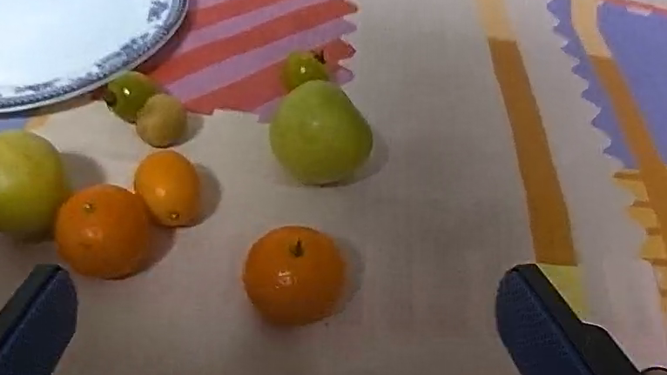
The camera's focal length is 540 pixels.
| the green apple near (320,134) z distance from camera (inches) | 9.5 |
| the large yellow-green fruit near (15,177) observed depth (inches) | 8.3 |
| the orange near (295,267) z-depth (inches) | 7.7 |
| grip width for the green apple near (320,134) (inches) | 1.7 |
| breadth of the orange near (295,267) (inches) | 1.6 |
